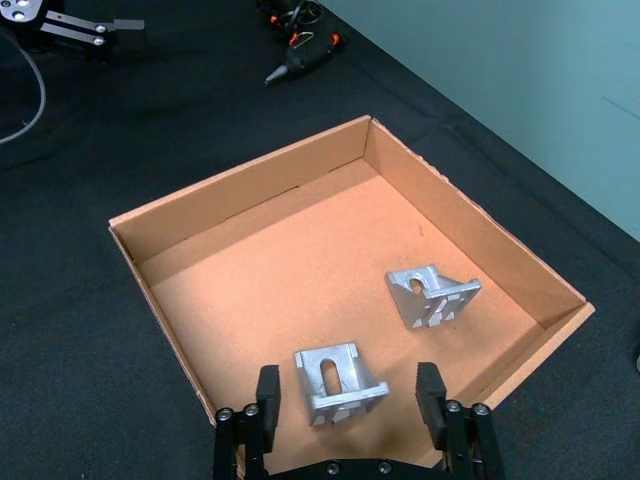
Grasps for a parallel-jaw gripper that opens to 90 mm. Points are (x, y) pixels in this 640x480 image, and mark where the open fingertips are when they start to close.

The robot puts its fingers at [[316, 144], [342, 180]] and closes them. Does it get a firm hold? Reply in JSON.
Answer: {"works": true}

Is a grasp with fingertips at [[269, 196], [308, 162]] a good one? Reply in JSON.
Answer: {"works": false, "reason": "too_narrow"}

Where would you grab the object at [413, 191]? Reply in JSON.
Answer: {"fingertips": [[146, 409], [229, 346]]}

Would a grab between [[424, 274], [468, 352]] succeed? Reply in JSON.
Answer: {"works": true}

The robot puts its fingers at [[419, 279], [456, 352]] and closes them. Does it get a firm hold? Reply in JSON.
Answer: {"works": true}

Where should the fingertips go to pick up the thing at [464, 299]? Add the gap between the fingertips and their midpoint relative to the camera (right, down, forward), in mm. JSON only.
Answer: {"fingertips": [[376, 270], [450, 350]], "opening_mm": 64, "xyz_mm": [55, 40, 237]}

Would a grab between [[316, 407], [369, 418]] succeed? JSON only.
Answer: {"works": false, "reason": "too_narrow"}

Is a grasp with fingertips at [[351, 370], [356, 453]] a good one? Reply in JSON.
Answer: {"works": true}

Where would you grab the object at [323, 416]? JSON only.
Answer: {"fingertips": [[337, 386], [349, 442]]}

